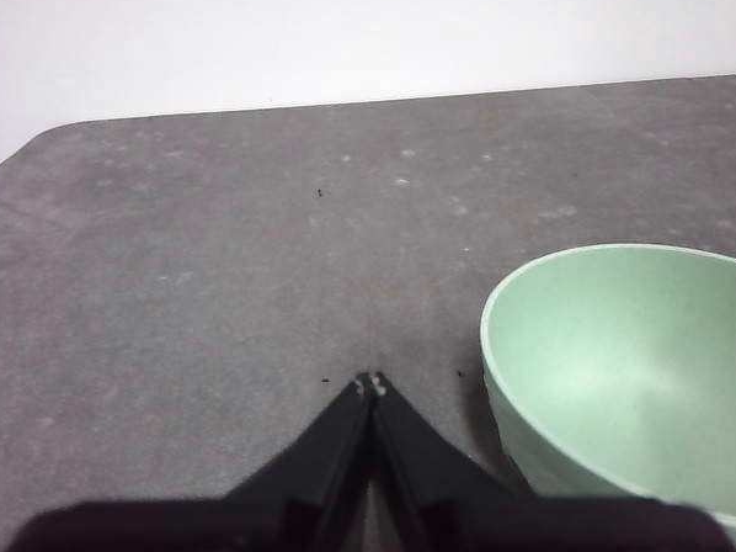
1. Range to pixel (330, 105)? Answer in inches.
Around 30.0 in.
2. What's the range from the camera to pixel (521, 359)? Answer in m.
Around 0.254 m.
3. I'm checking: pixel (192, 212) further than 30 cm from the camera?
Yep.
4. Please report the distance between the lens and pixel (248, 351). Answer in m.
Around 0.332 m.
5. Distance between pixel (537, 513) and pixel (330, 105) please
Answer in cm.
Around 75.6 cm.
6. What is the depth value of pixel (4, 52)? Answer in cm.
Around 70.0 cm.
